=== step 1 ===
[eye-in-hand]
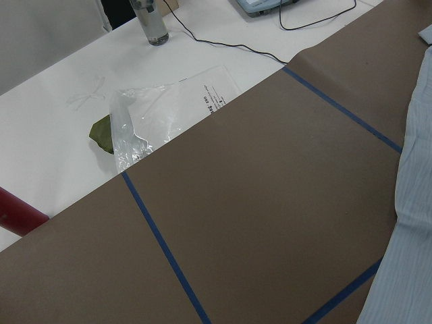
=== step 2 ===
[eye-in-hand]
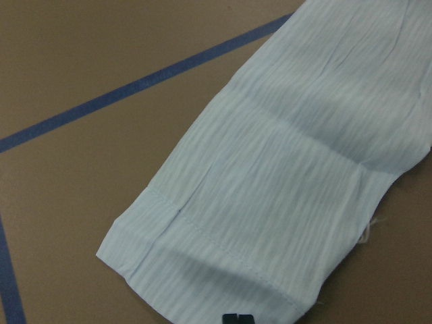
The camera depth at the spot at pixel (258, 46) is 23 cm.
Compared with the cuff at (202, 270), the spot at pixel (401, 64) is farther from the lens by 5 cm.
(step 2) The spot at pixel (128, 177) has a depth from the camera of 20 cm.
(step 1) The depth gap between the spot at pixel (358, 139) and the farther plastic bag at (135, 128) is 23 cm.
